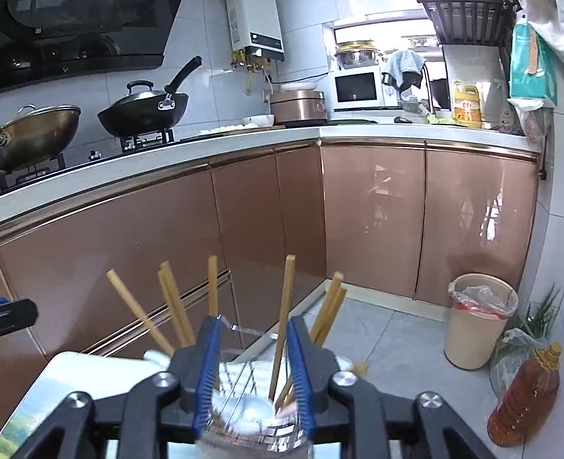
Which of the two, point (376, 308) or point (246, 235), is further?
point (376, 308)

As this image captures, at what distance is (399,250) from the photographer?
1.120 m

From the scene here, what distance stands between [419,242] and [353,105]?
898mm

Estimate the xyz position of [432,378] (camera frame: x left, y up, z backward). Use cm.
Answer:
(-54.4, -50.6, -82.6)

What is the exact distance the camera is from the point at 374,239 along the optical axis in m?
1.175

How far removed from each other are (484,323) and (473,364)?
0.677 feet

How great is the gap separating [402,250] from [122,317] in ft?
3.328

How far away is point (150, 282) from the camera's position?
24.84 inches

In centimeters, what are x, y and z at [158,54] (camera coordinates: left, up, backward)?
(49.9, 75.6, -99.4)

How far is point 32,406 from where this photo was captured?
0.959 feet

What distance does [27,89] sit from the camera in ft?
2.130

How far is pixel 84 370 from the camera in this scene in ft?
1.314

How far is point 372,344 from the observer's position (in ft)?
3.437

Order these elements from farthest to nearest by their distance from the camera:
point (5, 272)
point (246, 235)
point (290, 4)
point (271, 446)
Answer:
point (290, 4)
point (246, 235)
point (5, 272)
point (271, 446)

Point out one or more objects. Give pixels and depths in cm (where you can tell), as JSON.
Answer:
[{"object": "lined waste bin", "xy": [479, 325], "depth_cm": 74.3}, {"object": "oil bottle", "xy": [526, 396]}]

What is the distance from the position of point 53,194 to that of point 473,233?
123.2cm

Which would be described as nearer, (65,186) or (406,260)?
(65,186)

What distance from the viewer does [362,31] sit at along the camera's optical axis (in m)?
1.459
